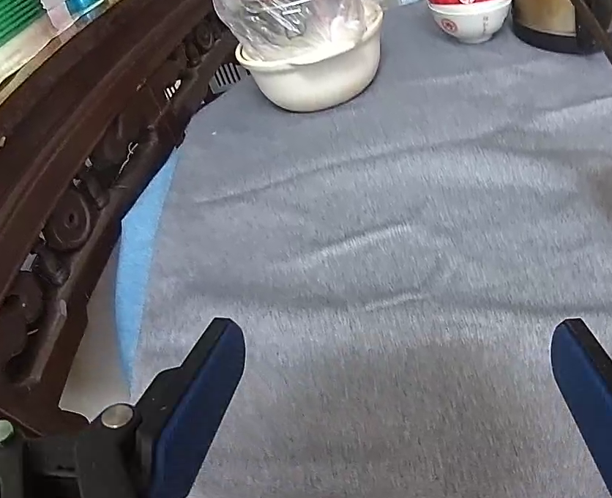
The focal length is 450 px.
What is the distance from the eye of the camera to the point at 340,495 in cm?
23.7

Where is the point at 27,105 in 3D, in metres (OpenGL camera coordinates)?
(-0.269, 0.122, -0.348)

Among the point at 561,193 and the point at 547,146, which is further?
the point at 547,146

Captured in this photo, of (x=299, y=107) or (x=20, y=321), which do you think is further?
(x=299, y=107)

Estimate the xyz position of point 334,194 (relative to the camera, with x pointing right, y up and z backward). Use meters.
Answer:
(0.026, 0.050, -0.408)

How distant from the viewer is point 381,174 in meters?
0.403

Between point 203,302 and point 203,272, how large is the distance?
0.110 ft

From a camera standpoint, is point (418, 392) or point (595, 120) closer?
point (418, 392)

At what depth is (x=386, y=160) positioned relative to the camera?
414mm

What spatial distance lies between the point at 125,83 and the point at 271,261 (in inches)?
12.02

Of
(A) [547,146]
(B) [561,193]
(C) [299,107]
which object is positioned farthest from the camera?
(C) [299,107]

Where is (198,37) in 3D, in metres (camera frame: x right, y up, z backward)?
(-0.188, 0.335, -0.665)

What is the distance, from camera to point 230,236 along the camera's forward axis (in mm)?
413

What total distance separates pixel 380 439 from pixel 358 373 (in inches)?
1.93

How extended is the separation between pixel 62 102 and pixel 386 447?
0.423 meters

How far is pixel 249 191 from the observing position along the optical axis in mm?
447

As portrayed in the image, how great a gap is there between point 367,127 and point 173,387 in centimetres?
41.4

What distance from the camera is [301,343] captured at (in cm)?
31.8

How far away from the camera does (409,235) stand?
1.144ft

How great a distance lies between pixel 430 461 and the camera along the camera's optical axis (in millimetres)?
234

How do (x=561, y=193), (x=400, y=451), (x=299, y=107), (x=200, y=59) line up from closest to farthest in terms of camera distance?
(x=400, y=451)
(x=561, y=193)
(x=299, y=107)
(x=200, y=59)

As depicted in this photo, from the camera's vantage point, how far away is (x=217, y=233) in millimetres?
420

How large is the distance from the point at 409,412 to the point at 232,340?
18.2 cm
